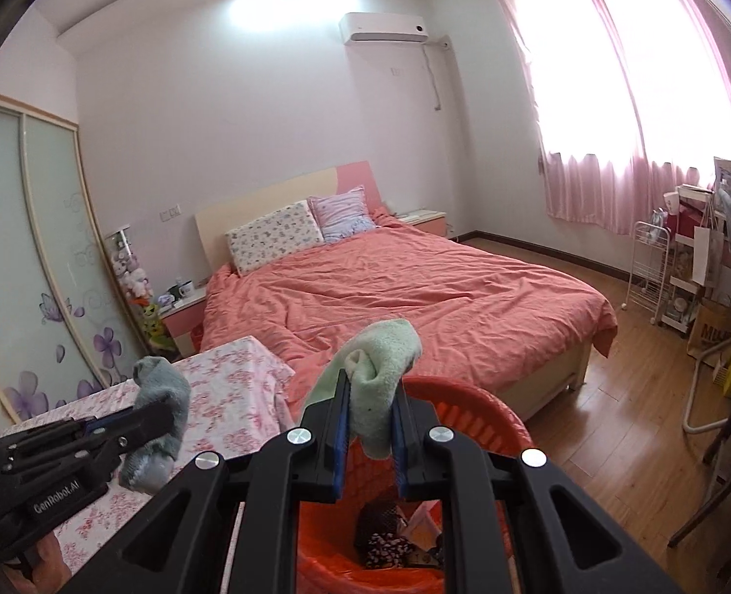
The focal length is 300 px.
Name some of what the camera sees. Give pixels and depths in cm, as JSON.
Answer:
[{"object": "orange bed", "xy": [421, 302], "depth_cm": 111.7}, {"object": "light green sock", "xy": [379, 364], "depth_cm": 10.4}, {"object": "orange basket", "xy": [470, 400], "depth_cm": 33.3}, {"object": "grey-green sock", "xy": [159, 395], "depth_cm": 13.6}]

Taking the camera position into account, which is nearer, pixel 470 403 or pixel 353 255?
pixel 470 403

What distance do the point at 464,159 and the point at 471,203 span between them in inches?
18.87

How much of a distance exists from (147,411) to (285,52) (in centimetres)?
282.3

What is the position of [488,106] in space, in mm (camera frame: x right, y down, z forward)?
(1138, -1794, 2247)

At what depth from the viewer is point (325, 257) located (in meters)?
1.913

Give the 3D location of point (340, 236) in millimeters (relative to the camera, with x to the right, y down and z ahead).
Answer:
(-188, -445, 2206)

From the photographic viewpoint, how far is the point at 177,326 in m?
1.881

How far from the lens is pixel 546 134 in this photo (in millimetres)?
1822

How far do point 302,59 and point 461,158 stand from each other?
1.857 metres

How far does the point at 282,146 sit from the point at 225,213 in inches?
27.64

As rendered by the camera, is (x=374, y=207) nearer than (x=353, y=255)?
No

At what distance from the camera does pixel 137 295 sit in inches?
72.91

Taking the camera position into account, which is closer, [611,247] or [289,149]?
[611,247]

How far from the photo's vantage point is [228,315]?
1403 millimetres

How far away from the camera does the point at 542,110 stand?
174.3 cm

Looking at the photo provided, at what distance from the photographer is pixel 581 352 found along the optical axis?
979mm

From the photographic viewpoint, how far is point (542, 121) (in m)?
1.793
